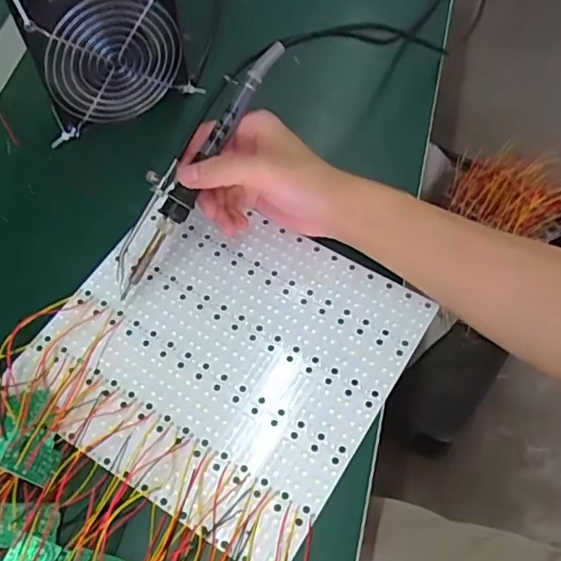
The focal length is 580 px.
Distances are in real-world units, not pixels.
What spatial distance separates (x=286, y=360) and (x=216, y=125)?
176 millimetres

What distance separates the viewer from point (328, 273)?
45.5 cm

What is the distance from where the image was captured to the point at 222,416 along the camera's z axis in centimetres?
39.6

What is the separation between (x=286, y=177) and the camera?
411mm

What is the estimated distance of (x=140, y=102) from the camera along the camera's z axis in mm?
520

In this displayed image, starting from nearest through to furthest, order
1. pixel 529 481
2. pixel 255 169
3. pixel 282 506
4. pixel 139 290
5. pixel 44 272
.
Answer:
pixel 282 506 < pixel 255 169 < pixel 139 290 < pixel 44 272 < pixel 529 481

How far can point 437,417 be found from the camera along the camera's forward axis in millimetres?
1048

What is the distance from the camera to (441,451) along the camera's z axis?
1.041 m

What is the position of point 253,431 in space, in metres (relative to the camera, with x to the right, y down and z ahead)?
(-0.018, 0.103, 0.392)

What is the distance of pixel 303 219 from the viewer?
436 millimetres

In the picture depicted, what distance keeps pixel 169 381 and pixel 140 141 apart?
247 mm

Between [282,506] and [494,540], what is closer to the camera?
[282,506]

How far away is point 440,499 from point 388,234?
2.560 ft

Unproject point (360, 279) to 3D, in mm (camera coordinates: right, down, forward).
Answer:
(61, -1, 452)

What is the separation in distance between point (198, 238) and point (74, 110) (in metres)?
0.160

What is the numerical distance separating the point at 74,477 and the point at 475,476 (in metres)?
0.869

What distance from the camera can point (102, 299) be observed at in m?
0.442

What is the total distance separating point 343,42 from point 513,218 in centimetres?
90.1

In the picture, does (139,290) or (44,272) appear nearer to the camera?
(139,290)

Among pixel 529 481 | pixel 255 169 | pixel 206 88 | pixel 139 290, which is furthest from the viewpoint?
pixel 529 481

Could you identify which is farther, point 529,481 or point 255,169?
point 529,481

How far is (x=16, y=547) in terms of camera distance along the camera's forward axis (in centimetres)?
33.8

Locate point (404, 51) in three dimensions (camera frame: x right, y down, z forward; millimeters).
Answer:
(107, -198, 528)
